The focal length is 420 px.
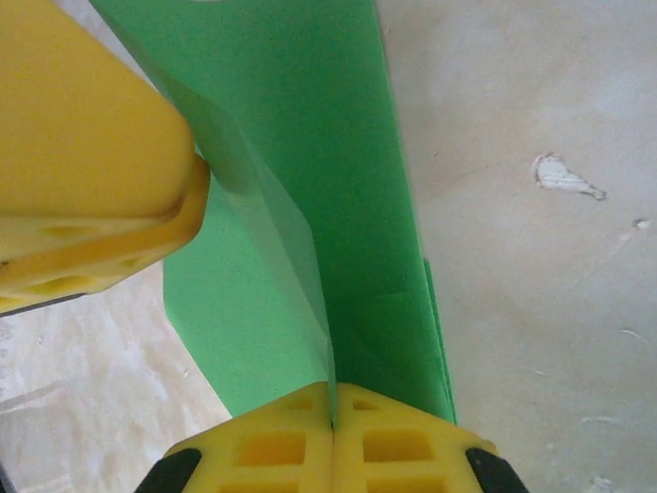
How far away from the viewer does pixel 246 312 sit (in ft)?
0.40

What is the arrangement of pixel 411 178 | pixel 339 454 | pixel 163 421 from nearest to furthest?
pixel 339 454, pixel 411 178, pixel 163 421

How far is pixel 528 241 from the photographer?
7.6 centimetres

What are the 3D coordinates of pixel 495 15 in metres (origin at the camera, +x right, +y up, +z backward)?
(0.034, 0.047, -0.083)

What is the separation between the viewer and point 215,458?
0.201ft

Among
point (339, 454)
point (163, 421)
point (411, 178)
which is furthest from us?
point (163, 421)

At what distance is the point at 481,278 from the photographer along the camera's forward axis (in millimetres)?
81

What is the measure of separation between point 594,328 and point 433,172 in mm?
42

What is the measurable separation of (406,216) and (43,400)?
23.2 cm

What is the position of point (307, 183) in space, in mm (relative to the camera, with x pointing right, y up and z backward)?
(-5, 16, -107)

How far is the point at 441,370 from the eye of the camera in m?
0.08

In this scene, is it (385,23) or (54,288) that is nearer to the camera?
(54,288)

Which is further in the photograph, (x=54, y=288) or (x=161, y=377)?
(x=161, y=377)

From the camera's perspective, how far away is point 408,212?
0.09 metres

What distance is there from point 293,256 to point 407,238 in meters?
0.03

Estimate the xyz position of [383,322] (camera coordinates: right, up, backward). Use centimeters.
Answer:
(1.2, -1.7, -9.0)

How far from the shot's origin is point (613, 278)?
0.07 metres

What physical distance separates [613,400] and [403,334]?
0.123 ft

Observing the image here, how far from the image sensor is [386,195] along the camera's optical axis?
94 millimetres

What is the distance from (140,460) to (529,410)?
14.3 cm

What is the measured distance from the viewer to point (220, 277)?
0.420 ft

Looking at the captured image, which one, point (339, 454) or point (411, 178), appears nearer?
point (339, 454)

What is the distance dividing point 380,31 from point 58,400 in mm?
225
